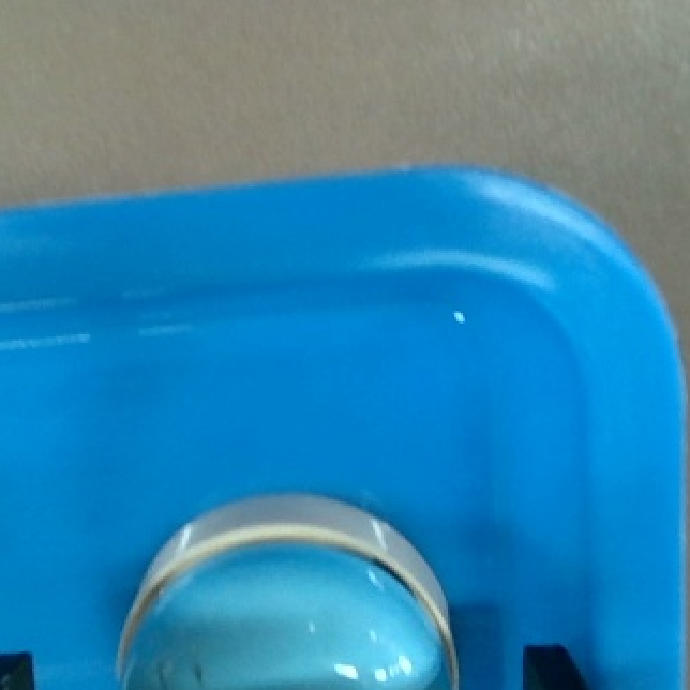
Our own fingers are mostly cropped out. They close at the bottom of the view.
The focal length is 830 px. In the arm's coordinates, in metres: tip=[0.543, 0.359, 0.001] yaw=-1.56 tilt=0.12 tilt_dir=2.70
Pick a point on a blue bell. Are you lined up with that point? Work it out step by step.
Blue bell: at (288, 680)
Where the gripper would land: (280, 665)
Error right in the image ≈ 0.005 m
Error up in the image ≈ 0.020 m
Image right, in the arm's axes = (cos(yaw), sin(yaw)) = (cos(-1.56), sin(-1.56)) = (0.011, -1.000)
Image up, in the arm's axes = (-sin(yaw), cos(yaw)) = (1.000, 0.011)
Move = error right × image right + error up × image up = 0.005 × (0.011, -1.000) + 0.020 × (1.000, 0.011) = (0.020, -0.005) m
Goal = tip + move = (0.543, 0.359) + (0.020, -0.005) = (0.563, 0.354) m
Length of the move = √(0.020² + (-0.005)²) = 0.021 m
Lined up (within 0.02 m)? 0.021 ≥ 0.02, so no
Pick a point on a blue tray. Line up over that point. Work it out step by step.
Blue tray: at (607, 403)
Where the gripper would land: (280, 665)
Error right in the image ≈ 0.054 m
Error up in the image ≈ 0.060 m
Image right, in the arm's axes = (cos(yaw), sin(yaw)) = (cos(-1.56), sin(-1.56)) = (0.011, -1.000)
Image up, in the arm's axes = (-sin(yaw), cos(yaw)) = (1.000, 0.011)
Move = error right × image right + error up × image up = 0.054 × (0.011, -1.000) + 0.060 × (1.000, 0.011) = (0.061, -0.053) m
Goal = tip + move = (0.543, 0.359) + (0.061, -0.053) = (0.604, 0.306) m
Length of the move = √(0.061² + (-0.053)²) = 0.081 m
Lined up before moving (within 0.02 m)? 0.081 ≥ 0.02, so no
